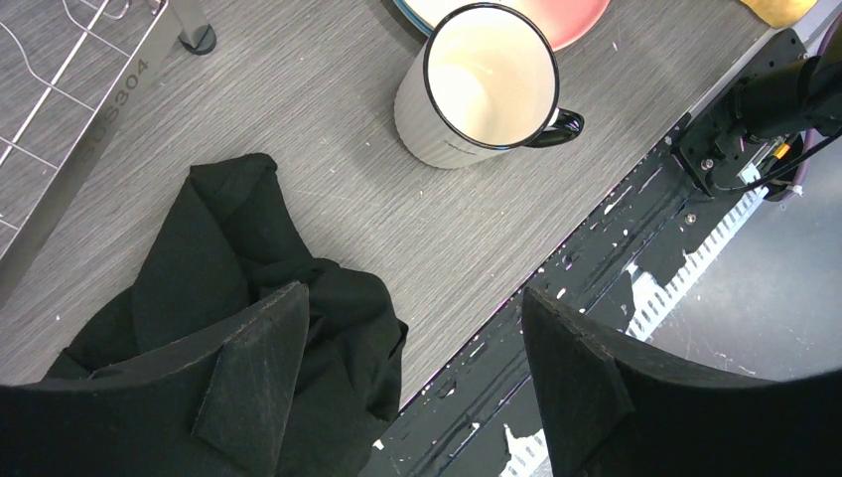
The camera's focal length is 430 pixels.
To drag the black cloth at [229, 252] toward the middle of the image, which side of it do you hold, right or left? right
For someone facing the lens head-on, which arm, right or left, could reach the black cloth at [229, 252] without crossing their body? right
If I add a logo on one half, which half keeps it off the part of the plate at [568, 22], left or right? left
